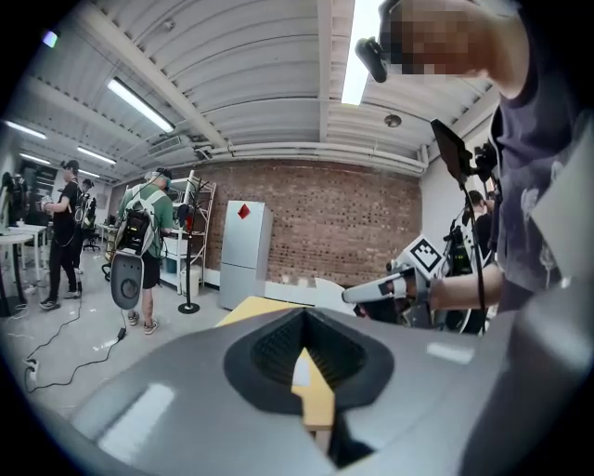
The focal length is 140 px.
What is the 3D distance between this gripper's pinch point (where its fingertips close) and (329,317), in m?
0.026

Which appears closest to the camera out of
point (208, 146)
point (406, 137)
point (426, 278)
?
point (426, 278)

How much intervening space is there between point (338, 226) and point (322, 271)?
737 millimetres

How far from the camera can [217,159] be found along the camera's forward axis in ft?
7.389

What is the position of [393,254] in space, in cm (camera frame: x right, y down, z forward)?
(147.8, 26.8, 202.3)

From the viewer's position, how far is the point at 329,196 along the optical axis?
2.172 metres

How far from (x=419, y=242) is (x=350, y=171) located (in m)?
2.326

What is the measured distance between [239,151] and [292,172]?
1003mm

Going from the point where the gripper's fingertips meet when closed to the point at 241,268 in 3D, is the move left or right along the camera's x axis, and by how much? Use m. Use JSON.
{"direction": "left", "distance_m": 0.755}

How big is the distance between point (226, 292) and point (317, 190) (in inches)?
79.69

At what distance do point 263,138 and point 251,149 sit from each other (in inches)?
15.66

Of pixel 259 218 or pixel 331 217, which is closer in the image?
pixel 259 218

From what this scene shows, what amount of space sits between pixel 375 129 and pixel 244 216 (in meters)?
2.257

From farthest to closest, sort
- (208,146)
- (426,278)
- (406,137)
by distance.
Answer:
(208,146) > (406,137) > (426,278)

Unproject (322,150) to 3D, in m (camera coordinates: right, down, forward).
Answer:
(0.322, -1.341, 1.931)

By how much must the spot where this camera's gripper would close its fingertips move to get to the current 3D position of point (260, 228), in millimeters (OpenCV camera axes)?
(-506, -168, 1547)

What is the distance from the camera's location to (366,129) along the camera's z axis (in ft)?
5.552

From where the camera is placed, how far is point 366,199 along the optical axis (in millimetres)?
2108

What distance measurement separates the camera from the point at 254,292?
167.4 cm

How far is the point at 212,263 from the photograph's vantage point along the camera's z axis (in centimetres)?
230.7

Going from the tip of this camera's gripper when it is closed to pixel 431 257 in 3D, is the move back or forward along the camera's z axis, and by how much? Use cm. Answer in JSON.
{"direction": "forward", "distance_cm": 7.7}

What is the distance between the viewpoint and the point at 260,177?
7.540ft

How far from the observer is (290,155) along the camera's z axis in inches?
82.99

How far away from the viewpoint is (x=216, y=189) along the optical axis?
2371mm

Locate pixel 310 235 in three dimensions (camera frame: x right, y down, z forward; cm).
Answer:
(14.1, -3.1, 217.5)

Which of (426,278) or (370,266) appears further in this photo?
(370,266)
